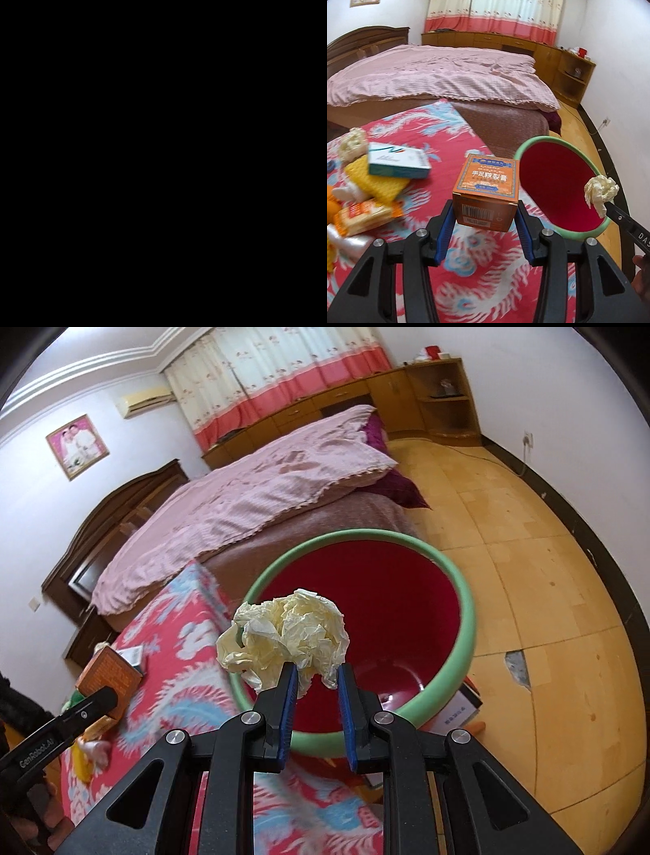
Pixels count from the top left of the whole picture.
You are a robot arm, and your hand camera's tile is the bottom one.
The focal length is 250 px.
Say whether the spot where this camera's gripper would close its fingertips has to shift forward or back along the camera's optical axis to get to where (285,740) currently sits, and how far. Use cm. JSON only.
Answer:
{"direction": "back", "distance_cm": 5.8}

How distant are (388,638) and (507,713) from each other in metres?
0.446

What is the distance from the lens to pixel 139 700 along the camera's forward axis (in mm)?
237

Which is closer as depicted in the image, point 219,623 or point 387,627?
point 219,623

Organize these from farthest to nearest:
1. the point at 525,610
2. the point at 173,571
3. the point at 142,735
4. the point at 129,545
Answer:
the point at 129,545
the point at 173,571
the point at 525,610
the point at 142,735

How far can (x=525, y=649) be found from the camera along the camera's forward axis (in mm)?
544

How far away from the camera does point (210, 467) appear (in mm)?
2805

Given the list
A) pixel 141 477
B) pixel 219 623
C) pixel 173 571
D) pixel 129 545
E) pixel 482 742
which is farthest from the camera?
pixel 141 477

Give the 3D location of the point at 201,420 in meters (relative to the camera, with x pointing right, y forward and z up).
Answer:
(-1.560, 2.389, 2.456)

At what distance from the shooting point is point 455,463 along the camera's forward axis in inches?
54.35

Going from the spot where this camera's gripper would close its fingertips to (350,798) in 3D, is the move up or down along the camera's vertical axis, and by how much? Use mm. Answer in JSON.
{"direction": "down", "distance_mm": 131}

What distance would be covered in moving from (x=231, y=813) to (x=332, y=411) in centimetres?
298.0

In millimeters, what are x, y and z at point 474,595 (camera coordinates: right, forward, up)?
(527, 740, 32)

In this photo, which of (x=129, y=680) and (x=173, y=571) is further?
(x=173, y=571)

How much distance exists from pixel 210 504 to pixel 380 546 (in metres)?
1.092

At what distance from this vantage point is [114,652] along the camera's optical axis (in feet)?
0.495

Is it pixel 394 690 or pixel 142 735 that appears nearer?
pixel 142 735

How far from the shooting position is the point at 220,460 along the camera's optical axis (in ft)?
8.959

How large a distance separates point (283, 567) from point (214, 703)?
7.06 inches

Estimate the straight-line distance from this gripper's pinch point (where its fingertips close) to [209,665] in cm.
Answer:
14.2

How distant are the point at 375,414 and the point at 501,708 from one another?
2061 millimetres

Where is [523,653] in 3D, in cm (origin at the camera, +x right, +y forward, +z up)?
(58.9, 54.1, -14.0)

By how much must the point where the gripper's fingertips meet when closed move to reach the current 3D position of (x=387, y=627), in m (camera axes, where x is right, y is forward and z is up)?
(0.104, 0.251, 0.002)

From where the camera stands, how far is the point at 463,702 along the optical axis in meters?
0.324

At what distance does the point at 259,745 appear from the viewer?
67 mm

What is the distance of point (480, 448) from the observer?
142.5 cm

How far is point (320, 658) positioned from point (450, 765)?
0.078 m
